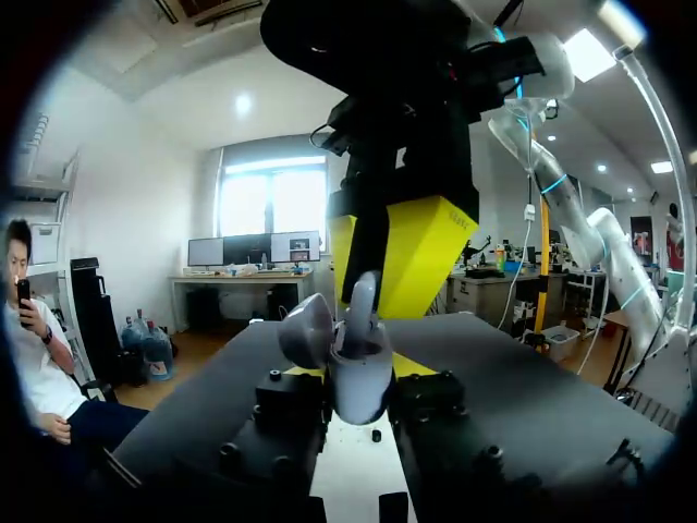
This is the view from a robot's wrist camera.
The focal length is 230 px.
Input: Which of these is closer to the viewer: point (301, 95) or the earbud case located at (362, 394)?
Output: The earbud case located at (362, 394).
Input: What's the z-distance of point (484, 338) from the camera?
Output: 46.5 centimetres.
Input: Range to the pale earbud located at (366, 296)?
Output: 7.9 centimetres.
Input: Point (237, 153) farther than point (482, 362) by?
Output: 228.9 centimetres.
